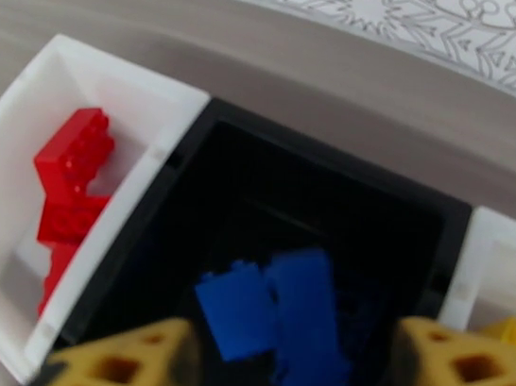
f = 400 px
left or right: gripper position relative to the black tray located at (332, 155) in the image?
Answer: left
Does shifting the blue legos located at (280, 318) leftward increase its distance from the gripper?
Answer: yes
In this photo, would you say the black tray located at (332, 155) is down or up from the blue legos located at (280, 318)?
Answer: up
